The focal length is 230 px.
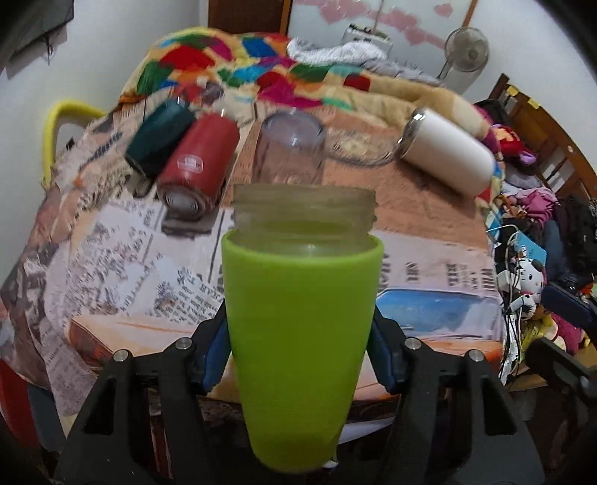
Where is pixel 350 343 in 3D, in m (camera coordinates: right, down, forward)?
(0.020, 0.040, 0.082)

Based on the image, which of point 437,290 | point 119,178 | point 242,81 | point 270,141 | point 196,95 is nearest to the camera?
point 270,141

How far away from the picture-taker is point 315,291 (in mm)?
72

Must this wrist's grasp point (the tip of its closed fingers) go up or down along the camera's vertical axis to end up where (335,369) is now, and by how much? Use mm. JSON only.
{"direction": "down", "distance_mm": 18}

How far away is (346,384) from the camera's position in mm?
89

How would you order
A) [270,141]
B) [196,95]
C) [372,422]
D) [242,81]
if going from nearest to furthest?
[270,141], [372,422], [196,95], [242,81]

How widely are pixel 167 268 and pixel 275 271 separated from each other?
16.0 cm

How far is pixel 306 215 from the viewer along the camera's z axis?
7.8 centimetres

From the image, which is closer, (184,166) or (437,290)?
(184,166)

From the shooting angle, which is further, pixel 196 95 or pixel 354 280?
pixel 196 95

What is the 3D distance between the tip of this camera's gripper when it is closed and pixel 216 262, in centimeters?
9.7

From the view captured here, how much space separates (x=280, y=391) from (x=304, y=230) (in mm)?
69

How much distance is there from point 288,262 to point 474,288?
0.858 feet

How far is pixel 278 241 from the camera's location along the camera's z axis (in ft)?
0.26

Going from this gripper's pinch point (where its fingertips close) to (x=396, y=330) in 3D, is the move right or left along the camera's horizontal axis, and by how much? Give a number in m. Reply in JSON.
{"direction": "right", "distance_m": 0.042}

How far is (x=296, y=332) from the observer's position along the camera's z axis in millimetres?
76

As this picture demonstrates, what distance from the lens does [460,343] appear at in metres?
0.18

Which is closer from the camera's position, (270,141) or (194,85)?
(270,141)

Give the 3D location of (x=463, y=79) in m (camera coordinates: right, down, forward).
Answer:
(1.400, -1.369, 1.183)

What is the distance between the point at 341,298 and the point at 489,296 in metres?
0.27

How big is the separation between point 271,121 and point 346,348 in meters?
0.17

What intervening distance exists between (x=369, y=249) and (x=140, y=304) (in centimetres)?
19.6

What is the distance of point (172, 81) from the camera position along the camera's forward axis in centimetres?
42.2

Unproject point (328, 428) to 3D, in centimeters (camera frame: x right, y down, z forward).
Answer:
(1.6, 10.1, 9.3)

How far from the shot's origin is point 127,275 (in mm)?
175

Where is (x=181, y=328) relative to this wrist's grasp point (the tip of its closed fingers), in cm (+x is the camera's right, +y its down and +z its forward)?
(-9.7, 3.7, 3.2)

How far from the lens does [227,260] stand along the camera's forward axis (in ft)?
0.27
